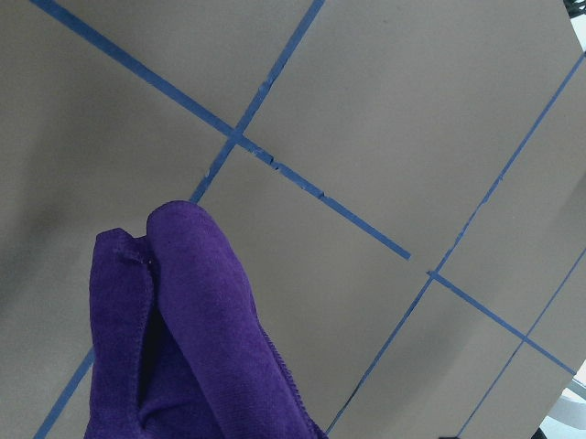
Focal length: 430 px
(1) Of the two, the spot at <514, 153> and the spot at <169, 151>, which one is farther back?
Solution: the spot at <514, 153>
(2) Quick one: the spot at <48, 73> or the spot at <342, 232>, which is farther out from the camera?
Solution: the spot at <342, 232>
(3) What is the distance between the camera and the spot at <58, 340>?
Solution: approx. 39.4 cm
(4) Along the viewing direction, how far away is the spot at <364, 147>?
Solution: approx. 49.3 cm
